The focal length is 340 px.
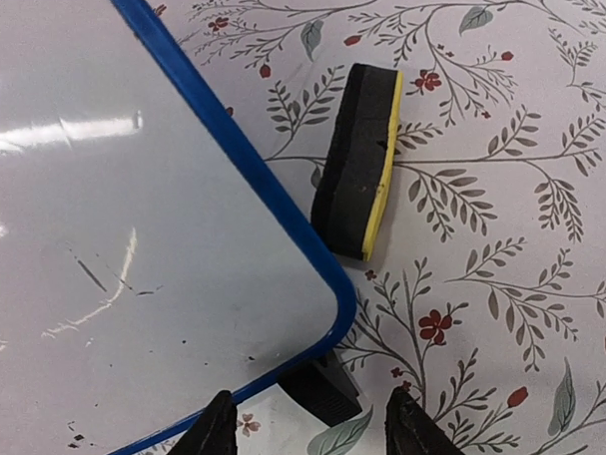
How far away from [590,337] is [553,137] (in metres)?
0.092

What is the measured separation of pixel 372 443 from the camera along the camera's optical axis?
11.3cm

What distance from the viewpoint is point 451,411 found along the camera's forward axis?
109 millimetres

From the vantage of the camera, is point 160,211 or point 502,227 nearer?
point 160,211

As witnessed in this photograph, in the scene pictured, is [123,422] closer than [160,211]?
No

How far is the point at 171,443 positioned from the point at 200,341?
7.4 cm

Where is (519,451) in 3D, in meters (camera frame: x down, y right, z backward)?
(0.090, 0.087, -0.097)

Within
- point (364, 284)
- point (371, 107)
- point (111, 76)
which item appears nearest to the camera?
point (111, 76)

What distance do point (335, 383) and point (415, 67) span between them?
14.6cm

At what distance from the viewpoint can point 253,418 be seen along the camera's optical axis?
126 mm

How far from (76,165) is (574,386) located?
18.9 cm

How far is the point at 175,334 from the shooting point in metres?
0.100

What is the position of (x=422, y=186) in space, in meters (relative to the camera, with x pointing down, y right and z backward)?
(-0.017, 0.050, -0.135)

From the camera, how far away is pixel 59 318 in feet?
0.290

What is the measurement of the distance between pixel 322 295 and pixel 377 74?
7.9cm

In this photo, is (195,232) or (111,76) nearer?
(111,76)

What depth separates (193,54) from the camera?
0.187 m

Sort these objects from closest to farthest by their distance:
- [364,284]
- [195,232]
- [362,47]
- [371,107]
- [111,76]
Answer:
[111,76] < [195,232] < [371,107] < [364,284] < [362,47]

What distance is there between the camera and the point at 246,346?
108 millimetres

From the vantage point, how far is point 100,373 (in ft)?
0.329

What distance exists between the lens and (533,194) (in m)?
0.123

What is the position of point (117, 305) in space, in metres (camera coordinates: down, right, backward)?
(0.024, -0.056, -0.091)

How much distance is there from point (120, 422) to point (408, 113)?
186mm
